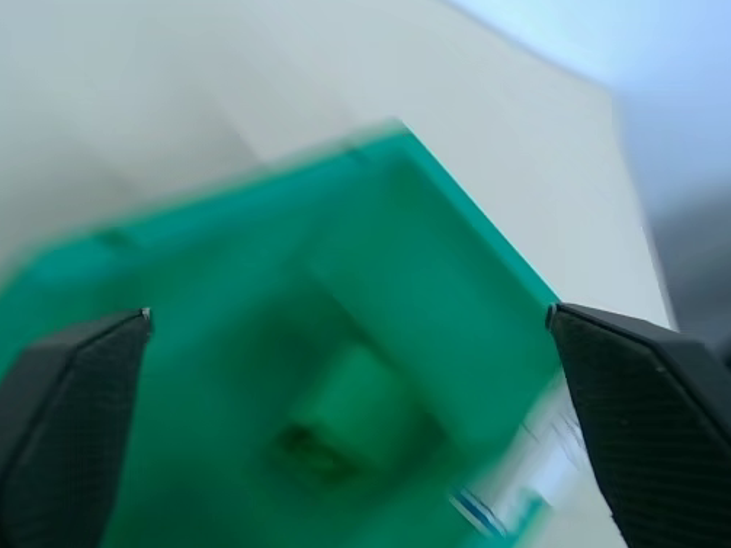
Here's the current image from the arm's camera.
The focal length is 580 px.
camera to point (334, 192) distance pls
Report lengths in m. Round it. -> Approximately 0.20 m.
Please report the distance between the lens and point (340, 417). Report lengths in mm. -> Approximately 215 mm.
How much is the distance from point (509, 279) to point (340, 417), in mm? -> Approximately 82 mm.
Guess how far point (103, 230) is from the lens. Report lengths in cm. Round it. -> Approximately 13 cm.
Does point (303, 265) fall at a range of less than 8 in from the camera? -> No.
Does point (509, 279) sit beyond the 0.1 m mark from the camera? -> Yes.
